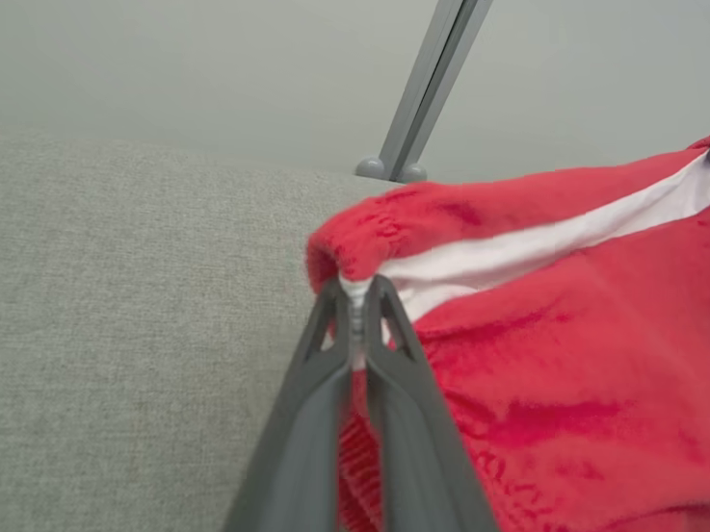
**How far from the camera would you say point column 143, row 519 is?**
0.137 m

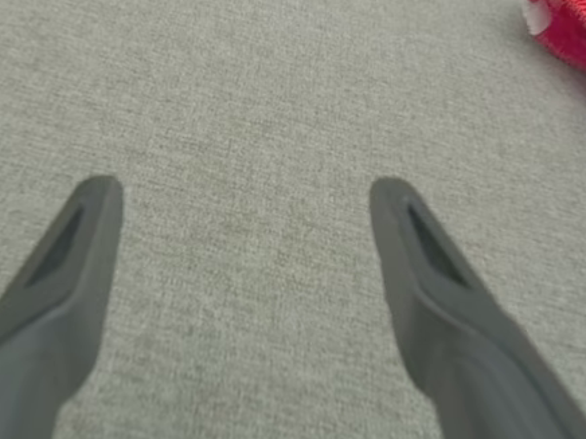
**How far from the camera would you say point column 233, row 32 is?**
0.248 m

